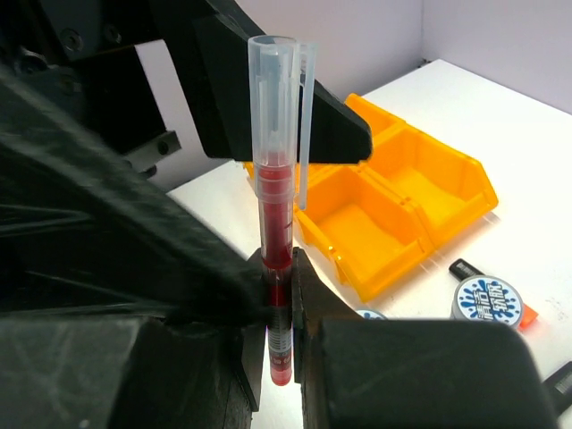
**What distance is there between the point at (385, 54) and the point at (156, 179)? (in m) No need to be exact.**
0.58 m.

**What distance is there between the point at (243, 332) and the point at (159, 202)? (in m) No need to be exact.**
0.04 m.

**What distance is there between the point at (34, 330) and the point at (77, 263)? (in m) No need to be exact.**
0.04 m.

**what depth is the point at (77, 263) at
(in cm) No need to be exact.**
7 cm.

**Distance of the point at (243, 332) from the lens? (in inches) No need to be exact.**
3 in.

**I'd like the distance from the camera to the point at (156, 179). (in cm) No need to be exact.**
73 cm.

